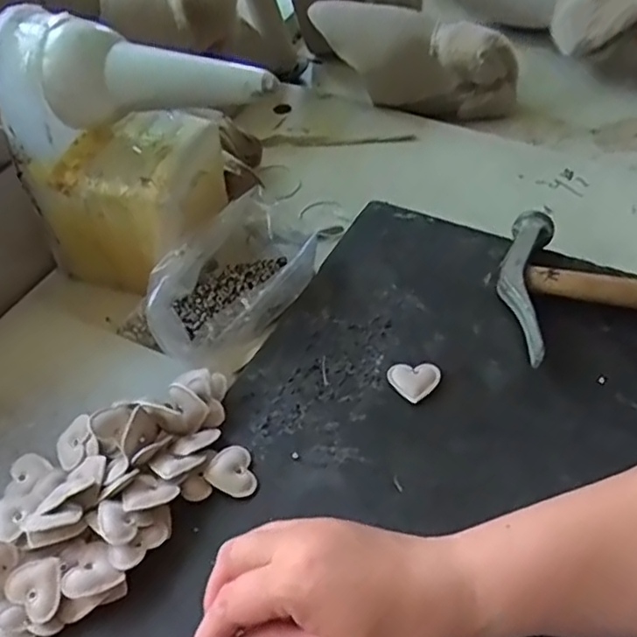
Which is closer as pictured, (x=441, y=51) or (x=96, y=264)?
(x=96, y=264)

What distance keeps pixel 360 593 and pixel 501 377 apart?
200mm

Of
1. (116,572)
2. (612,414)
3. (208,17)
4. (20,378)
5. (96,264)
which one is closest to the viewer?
(116,572)

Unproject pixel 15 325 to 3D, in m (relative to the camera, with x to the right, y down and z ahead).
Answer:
(-0.233, 0.006, 0.498)

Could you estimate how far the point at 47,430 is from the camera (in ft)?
1.412

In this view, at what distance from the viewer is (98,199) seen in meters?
0.461

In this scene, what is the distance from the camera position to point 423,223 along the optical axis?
0.535 m

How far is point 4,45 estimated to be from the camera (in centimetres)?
42.0

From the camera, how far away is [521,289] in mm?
449

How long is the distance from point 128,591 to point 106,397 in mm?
133

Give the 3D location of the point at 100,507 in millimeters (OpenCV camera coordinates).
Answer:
(-123, 107, 366)

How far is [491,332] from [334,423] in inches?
5.26

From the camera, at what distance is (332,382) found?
0.441 m

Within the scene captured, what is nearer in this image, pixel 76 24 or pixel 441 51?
pixel 76 24

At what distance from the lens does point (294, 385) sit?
44.3 cm

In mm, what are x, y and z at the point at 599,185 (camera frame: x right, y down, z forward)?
(252, -119, 580)

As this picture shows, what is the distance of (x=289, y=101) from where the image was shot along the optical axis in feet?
2.428

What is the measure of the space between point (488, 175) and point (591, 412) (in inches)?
11.19

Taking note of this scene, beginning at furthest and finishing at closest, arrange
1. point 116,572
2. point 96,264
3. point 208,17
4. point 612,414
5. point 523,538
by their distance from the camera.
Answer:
1. point 208,17
2. point 96,264
3. point 612,414
4. point 116,572
5. point 523,538

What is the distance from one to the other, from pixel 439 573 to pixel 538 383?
0.561ft

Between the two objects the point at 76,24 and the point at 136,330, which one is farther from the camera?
the point at 136,330

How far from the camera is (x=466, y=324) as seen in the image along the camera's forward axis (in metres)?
0.472

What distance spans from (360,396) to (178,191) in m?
0.199
